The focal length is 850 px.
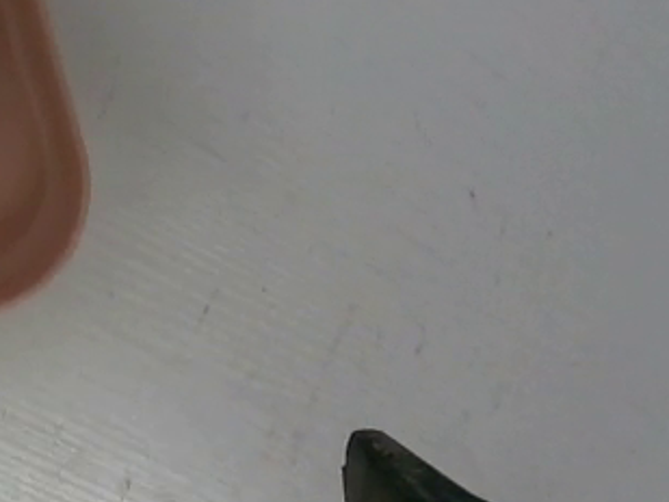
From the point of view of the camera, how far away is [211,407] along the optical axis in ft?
0.98

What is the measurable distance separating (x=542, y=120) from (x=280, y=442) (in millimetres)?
151

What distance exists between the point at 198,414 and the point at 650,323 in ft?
0.61

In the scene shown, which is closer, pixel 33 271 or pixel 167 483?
pixel 33 271

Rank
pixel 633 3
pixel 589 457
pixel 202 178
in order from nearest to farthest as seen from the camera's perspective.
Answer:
pixel 202 178
pixel 633 3
pixel 589 457

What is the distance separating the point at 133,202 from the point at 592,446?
8.40 inches

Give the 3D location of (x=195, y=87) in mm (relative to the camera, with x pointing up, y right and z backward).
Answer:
(54, -46, -284)

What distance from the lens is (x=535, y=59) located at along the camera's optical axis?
1.080 feet

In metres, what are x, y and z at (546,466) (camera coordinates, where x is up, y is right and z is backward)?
(-0.088, 0.085, -0.356)

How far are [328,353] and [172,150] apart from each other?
9.3 centimetres

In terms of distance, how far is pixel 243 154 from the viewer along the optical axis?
293 millimetres

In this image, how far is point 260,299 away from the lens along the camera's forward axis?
30.2 cm

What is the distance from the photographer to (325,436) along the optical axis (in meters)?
0.32

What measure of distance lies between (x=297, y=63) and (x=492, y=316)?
121 mm

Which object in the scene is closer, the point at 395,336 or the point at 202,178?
the point at 202,178

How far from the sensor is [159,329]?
11.38 inches

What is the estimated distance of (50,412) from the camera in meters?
0.28

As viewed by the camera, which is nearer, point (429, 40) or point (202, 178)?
point (202, 178)

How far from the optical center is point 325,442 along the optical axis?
31.8 centimetres

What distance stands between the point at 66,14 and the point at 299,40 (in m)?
0.08

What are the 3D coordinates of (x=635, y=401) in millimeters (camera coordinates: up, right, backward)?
(-62, 121, -368)

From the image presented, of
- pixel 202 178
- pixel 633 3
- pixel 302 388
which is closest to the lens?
pixel 202 178

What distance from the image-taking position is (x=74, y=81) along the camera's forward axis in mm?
269
